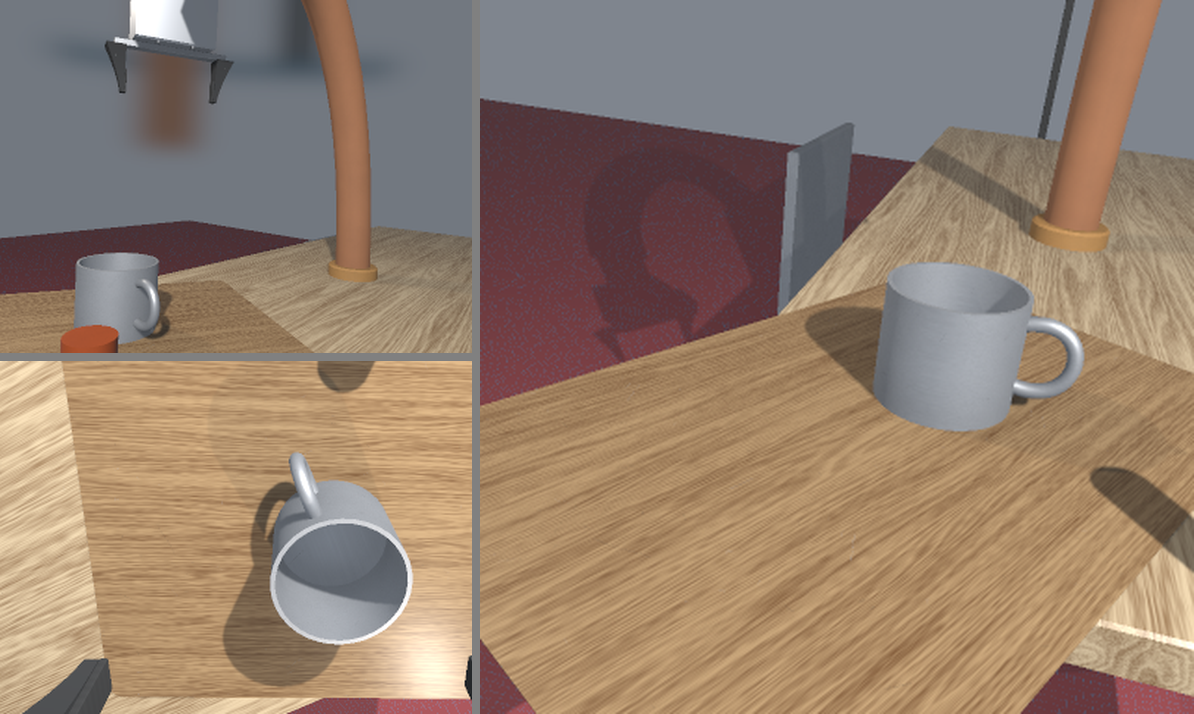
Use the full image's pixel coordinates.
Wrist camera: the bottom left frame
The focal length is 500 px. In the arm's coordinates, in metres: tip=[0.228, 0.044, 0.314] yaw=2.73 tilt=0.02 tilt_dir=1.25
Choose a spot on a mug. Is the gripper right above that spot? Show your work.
Mug: pixel (336, 561)
Going straight down, the gripper lands at: (289, 437)
Gap right in the image ≈ 0.037 m
Gap up in the image ≈ -0.097 m
Image right, in the arm's axes = (cos(yaw), sin(yaw)) = (cos(2.73), sin(2.73)) = (-0.916, 0.400)
Image up, in the arm's axes = (-sin(yaw), cos(yaw)) = (-0.400, -0.916)
Move = gap right × image right + gap up × image up = 0.037 × (-0.916, 0.400) + (-0.097) × (-0.400, -0.916) = (0.005, 0.104) m
Target = tip + move = (0.228, 0.044) + (0.005, 0.104) = (0.233, 0.148) m
Length of the move = √(0.005² + 0.104²) = 0.104 m
Lined up (within 0.02 m)? 0.104 ≥ 0.02, so no
